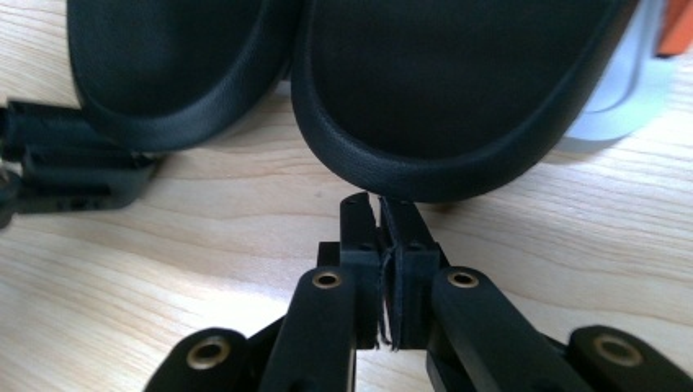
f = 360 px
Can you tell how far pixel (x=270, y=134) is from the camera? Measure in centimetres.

It's 14.8cm away.

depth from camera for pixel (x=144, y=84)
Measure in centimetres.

Looks like 12.2cm.

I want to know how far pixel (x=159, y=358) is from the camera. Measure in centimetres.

Roughly 14.1cm from the viewpoint.

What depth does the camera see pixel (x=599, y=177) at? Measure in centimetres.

The camera is 12.1cm from pixel (x=599, y=177).

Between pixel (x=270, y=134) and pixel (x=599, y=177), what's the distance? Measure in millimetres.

Around 123mm.

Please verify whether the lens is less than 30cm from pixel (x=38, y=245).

Yes.

